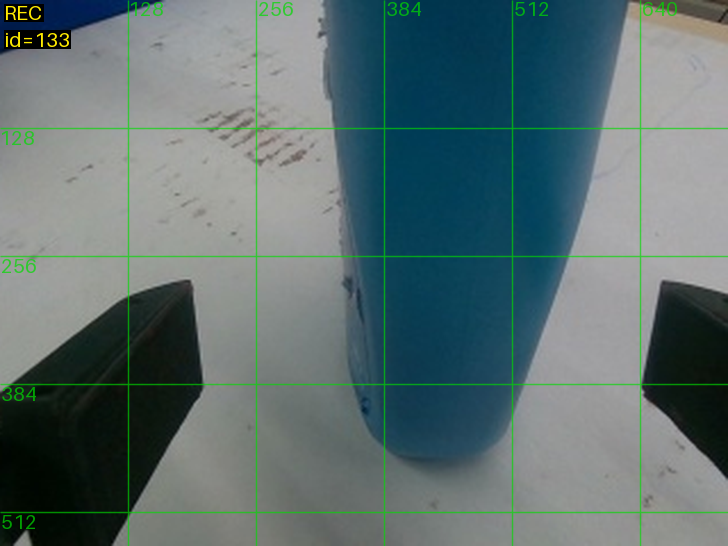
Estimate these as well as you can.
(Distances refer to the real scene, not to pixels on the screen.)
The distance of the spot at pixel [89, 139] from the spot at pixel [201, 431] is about 207 millimetres.
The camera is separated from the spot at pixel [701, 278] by 202 millimetres.
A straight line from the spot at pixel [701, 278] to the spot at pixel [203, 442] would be 207 millimetres long.
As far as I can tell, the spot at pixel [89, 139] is 293 millimetres from the camera.
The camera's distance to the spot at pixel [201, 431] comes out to 176 millimetres.
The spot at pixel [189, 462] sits 169 millimetres from the camera.
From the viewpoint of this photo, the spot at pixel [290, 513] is 157 millimetres away.
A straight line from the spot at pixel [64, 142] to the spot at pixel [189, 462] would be 223 millimetres long.
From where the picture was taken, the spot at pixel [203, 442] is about 174 millimetres away.
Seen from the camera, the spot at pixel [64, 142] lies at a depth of 294 millimetres.
